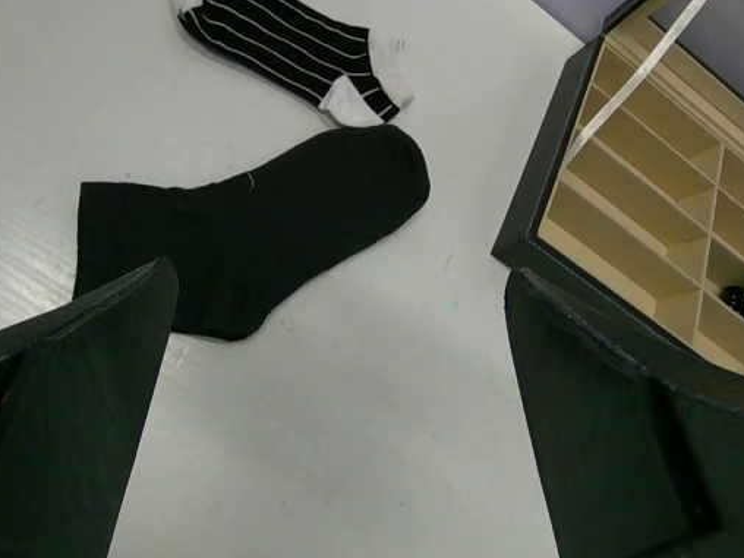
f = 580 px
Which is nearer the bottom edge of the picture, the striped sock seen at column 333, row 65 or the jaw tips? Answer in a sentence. The jaw tips are closer to the bottom edge than the striped sock seen at column 333, row 65.
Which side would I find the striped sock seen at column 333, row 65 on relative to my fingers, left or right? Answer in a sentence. The striped sock seen at column 333, row 65 is positioned to the gripper's left.
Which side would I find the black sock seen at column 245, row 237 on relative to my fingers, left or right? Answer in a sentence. The black sock seen at column 245, row 237 is positioned to the gripper's left.
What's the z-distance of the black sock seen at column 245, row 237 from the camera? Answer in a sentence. Seen from the camera, the black sock seen at column 245, row 237 lies at a depth of 36.8 cm.
